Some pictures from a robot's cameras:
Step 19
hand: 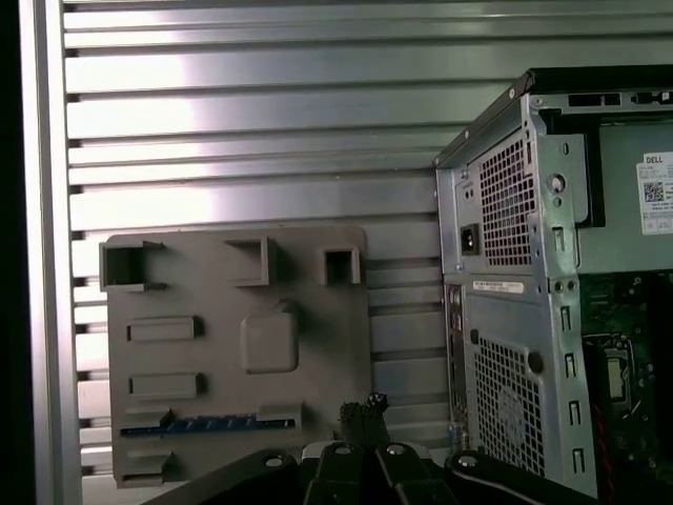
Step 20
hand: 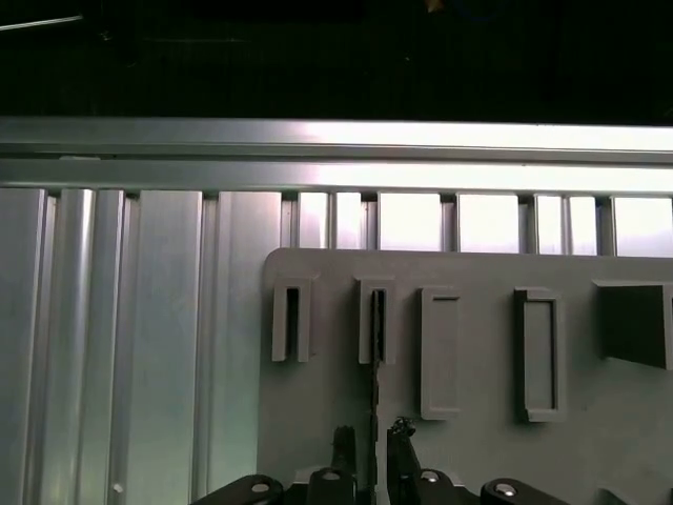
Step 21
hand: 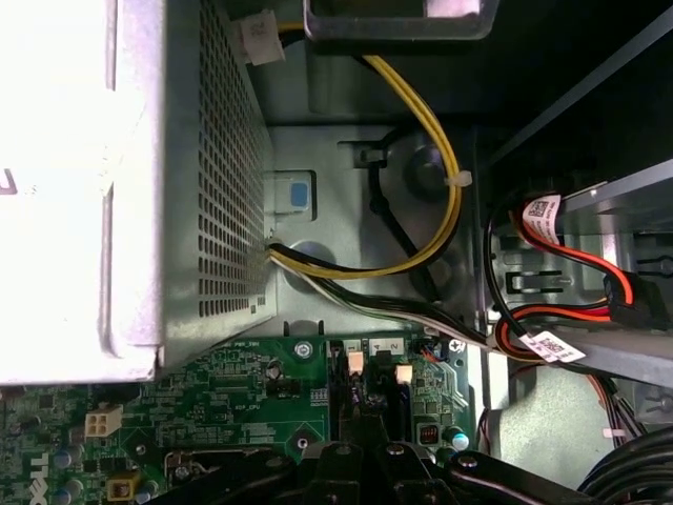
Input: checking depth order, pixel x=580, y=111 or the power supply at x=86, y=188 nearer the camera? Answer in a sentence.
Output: The power supply at x=86, y=188 is closer to the camera.
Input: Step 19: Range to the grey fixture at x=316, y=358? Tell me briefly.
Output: Looks like 352 millimeters.
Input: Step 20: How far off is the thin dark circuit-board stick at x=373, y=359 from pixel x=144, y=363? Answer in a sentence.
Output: I'd say 111 millimeters.
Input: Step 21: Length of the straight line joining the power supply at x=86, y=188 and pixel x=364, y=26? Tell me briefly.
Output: Just about 49 millimeters.
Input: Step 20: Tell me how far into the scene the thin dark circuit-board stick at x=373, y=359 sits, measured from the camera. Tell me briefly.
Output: Looks like 174 millimeters.
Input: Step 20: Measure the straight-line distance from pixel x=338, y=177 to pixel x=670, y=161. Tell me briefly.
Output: Roughly 171 millimeters.
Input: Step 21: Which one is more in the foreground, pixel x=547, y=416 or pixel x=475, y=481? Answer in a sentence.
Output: It's pixel x=475, y=481.
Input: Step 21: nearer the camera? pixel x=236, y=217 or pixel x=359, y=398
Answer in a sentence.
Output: That would be pixel x=236, y=217.
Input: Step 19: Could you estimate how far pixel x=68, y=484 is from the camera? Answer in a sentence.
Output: It's about 346 millimeters away.
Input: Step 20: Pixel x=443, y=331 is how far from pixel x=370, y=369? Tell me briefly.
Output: About 38 millimeters.
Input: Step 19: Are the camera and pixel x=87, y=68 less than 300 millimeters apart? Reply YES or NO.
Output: NO
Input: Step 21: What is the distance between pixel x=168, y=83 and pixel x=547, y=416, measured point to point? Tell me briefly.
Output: approx 232 millimeters
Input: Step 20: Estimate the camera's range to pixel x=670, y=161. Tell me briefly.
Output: 212 millimeters from the camera.
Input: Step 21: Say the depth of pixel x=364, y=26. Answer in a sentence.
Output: It's 66 millimeters away.
